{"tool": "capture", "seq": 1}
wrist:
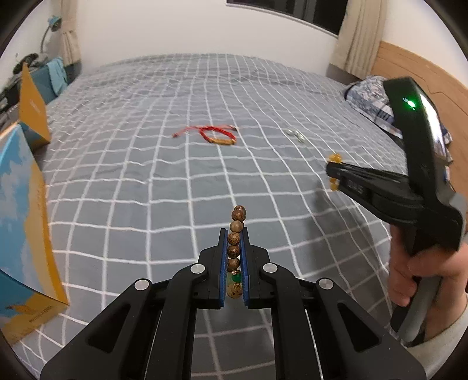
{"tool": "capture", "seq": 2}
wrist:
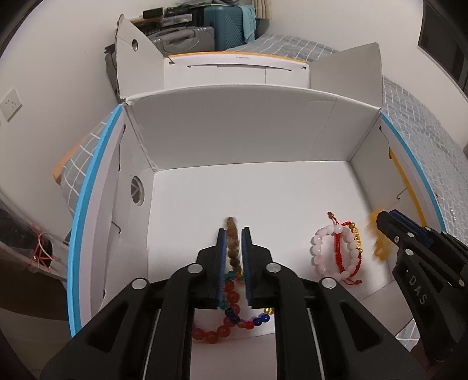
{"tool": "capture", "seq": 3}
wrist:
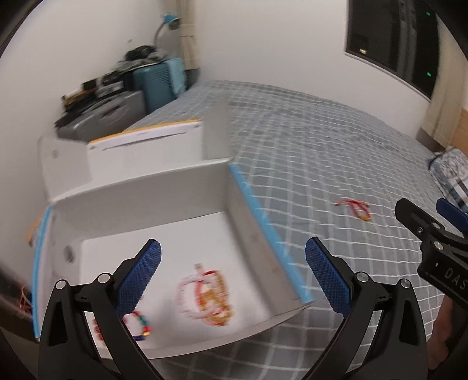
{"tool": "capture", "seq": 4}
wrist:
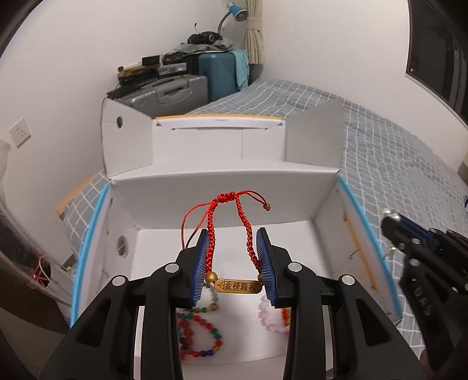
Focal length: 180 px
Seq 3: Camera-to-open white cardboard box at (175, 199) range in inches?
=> 11.6
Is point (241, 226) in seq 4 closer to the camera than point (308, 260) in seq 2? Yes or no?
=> No.
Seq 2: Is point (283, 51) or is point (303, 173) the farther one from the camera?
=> point (283, 51)
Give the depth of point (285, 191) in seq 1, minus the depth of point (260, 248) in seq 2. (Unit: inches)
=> 5.6
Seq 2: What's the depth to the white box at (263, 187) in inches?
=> 9.3
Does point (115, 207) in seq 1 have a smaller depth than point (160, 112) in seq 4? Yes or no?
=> Yes.
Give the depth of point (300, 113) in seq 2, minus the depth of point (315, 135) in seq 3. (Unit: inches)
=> -20.1
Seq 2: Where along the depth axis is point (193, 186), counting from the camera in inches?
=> 9.2
